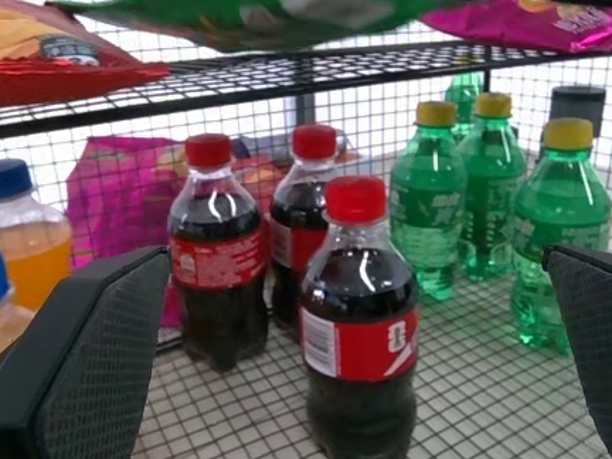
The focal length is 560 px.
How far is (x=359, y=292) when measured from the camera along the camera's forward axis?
0.898 ft

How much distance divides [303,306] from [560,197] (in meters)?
0.192

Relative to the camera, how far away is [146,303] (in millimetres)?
93

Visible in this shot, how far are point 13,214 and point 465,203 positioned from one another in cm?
33.4

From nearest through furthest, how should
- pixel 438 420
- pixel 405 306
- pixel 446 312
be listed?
pixel 405 306, pixel 438 420, pixel 446 312

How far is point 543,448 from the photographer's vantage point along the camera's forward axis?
31.7cm

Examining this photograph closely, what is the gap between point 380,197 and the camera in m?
0.278

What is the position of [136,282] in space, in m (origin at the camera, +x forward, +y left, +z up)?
(0.087, 0.026, -0.008)

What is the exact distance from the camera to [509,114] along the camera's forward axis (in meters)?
0.452

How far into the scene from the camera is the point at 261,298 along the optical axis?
0.384m

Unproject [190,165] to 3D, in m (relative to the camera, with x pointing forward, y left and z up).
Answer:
(0.349, 0.072, 0.041)

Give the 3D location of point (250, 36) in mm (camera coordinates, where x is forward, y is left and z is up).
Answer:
(211, 22, 74)

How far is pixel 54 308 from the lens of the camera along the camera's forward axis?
7.4 cm

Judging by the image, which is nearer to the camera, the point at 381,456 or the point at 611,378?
the point at 611,378

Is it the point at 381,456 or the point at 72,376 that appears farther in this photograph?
the point at 381,456

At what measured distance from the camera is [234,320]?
1.213ft

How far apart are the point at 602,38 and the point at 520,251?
0.480 feet

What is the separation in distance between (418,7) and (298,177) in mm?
184

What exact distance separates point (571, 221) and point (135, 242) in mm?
327

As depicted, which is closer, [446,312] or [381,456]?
[381,456]

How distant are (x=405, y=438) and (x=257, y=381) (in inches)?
4.65

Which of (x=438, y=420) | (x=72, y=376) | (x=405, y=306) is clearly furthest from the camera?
(x=438, y=420)

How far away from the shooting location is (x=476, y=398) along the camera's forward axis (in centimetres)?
35.7
